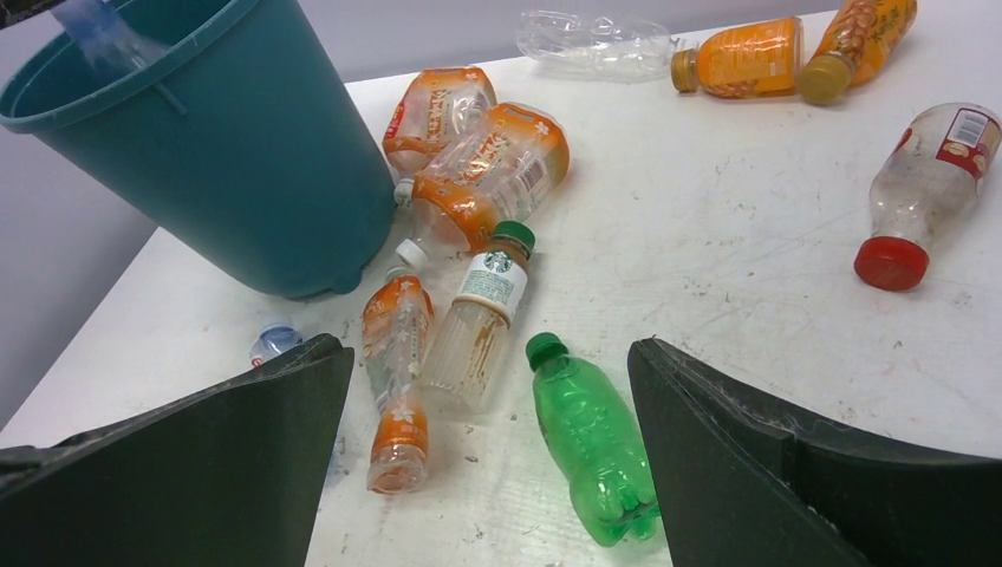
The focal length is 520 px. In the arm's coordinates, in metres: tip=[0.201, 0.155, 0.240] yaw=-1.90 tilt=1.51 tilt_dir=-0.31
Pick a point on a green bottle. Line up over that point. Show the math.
Green bottle: at (590, 428)
Spot straight below the gripper: (594, 499)
Gap right in the picture ≈ 0.002 m
Gap up in the picture ≈ 0.041 m
Picture right, in the arm's axes = (cos(yaw), sin(yaw)) = (cos(-1.90), sin(-1.90)) = (-0.323, -0.946)
Picture up, in the arm's axes = (-sin(yaw), cos(yaw)) = (0.946, -0.323)
Move = gap right × picture right + gap up × picture up = 0.002 × (-0.323, -0.946) + 0.041 × (0.946, -0.323) = (0.038, -0.015) m
Goal = tip + move = (0.201, 0.155) + (0.038, -0.015) = (0.239, 0.140) m
Length of the move = √(0.038² + (-0.015)²) = 0.041 m
Lined up before the move (within 0.02 m)? 0.041 ≥ 0.02, so no
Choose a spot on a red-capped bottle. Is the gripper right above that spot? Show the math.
Red-capped bottle: at (926, 183)
Spot straight below the gripper: (594, 499)
Gap right in the picture ≈ 0.252 m
Gap up in the picture ≈ 0.188 m
Picture right, in the arm's axes = (cos(yaw), sin(yaw)) = (cos(-1.90), sin(-1.90)) = (-0.323, -0.946)
Picture up, in the arm's axes = (-sin(yaw), cos(yaw)) = (0.946, -0.323)
Move = gap right × picture right + gap up × picture up = 0.252 × (-0.323, -0.946) + 0.188 × (0.946, -0.323) = (0.096, -0.299) m
Goal = tip + move = (0.201, 0.155) + (0.096, -0.299) = (0.297, -0.144) m
Length of the move = √(0.096² + (-0.299)²) = 0.314 m
Lined up (within 0.02 m)? 0.314 ≥ 0.02, so no
